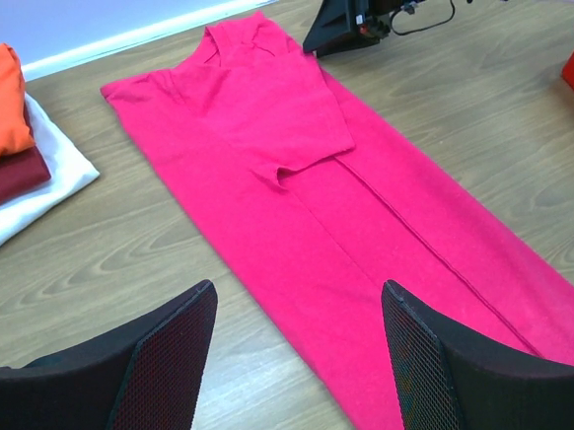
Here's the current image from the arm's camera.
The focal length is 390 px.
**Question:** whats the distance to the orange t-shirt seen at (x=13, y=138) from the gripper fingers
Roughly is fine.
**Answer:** 0.39 m

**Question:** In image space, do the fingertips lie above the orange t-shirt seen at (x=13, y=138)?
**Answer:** No

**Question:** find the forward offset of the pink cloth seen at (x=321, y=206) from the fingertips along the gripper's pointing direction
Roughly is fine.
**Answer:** 0.23 m

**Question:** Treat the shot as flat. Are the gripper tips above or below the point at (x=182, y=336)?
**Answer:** Above

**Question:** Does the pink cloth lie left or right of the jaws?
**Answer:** Right

